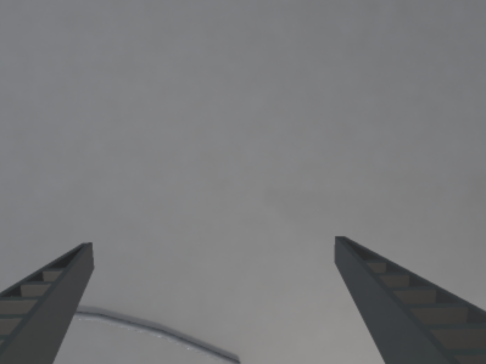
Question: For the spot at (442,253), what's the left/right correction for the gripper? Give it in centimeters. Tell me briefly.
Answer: About 13.5cm to the right, I think.

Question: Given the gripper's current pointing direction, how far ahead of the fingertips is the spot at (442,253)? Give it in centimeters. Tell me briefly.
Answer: Close to 10.7cm.

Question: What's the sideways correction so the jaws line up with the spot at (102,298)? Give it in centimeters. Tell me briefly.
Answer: 6.5cm to the left, roughly.

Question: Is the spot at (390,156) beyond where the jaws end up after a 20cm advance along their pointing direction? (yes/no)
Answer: No

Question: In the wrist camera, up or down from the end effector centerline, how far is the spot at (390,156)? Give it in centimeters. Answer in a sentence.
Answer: It's 0.7cm up.

